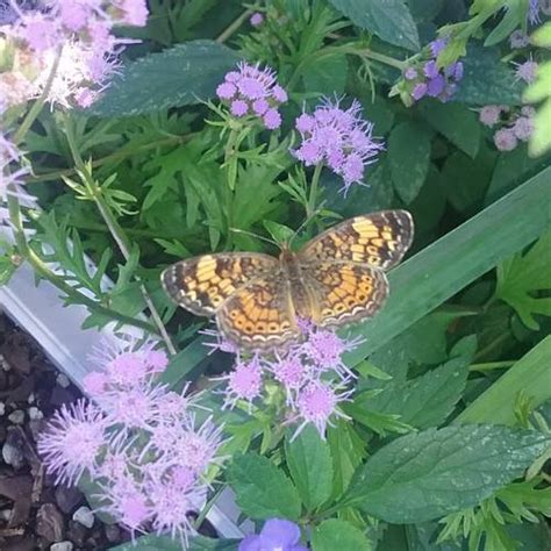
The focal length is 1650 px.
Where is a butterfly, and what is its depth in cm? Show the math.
Location: (294, 280)
Opposite edges: (178, 303), (408, 248)
Apparent size = sqrt((408 - 178)^2 + (303 - 248)^2) = 236 px
Actual size: about 3.2 cm
Depth = focal length * actual size / apparent size = 1650 * 3.2 / 236 = 22.4 cm
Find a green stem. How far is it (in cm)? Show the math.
Location: (114, 230)
Opposite edges: (65, 119), (174, 353)
Apparent size = sqrt((174 - 65)^2 + (353 - 119)^2) = 258 px
Actual size: about 3.8 cm
Depth = focal length * actual size / apparent size = 1650 * 3.8 / 258 = 24.3 cm
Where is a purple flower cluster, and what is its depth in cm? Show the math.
Location: (136, 445)
Opposite edges: (87, 376), (190, 529)
Apparent size = sqrt((190 - 87)^2 + (529 - 376)^2) = 184 px
Actual size: about 2.5 cm
Depth = focal length * actual size / apparent size = 1650 * 2.5 / 184 = 22.4 cm
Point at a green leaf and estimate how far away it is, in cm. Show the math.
Location: (166, 79)
Opposite edges: (86, 112), (235, 54)
Apparent size = sqrt((235 - 86)^2 + (112 - 54)^2) = 160 px
Actual size: about 2.5 cm
Depth = focal length * actual size / apparent size = 1650 * 2.5 / 160 = 25.8 cm
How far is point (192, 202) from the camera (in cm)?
26.3
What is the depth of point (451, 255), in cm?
24.5
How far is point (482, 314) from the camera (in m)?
0.281
